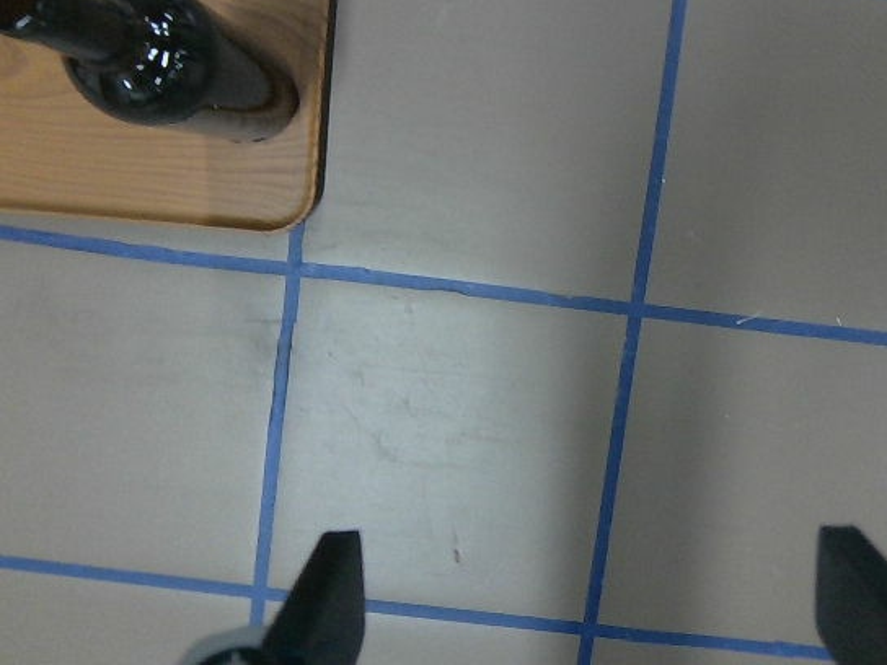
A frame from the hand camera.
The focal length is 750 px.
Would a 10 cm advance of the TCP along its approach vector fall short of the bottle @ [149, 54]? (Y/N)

Y

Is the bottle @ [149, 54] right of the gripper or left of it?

left

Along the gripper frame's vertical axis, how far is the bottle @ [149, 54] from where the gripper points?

13.7 cm up

